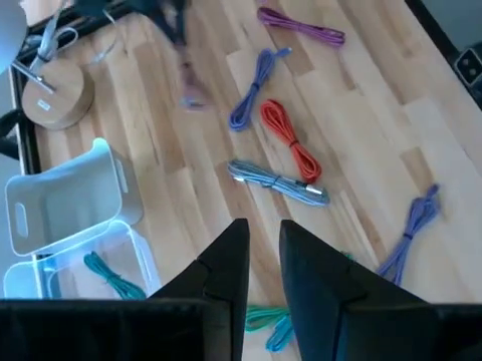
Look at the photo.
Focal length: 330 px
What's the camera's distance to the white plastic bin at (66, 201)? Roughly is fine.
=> about 58cm
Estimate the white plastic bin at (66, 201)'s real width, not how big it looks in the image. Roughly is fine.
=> about 21cm
